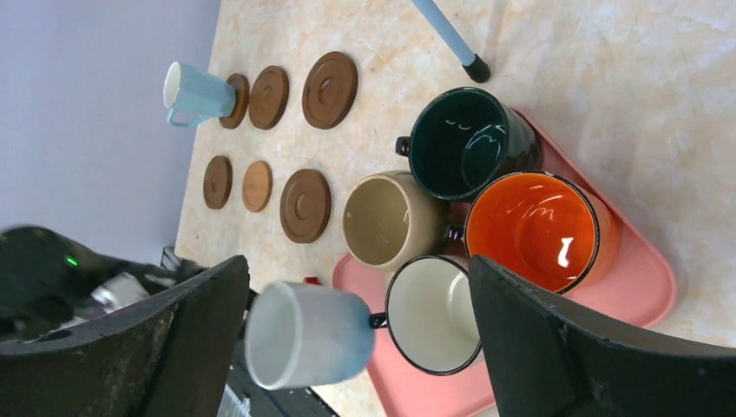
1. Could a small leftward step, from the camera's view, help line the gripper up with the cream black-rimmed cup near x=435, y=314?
No
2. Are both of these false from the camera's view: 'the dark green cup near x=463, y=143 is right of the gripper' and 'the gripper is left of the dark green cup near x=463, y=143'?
No
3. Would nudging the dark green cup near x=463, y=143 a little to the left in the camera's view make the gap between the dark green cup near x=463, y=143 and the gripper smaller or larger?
Smaller
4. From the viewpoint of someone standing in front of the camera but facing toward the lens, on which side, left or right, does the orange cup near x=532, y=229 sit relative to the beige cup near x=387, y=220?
Left
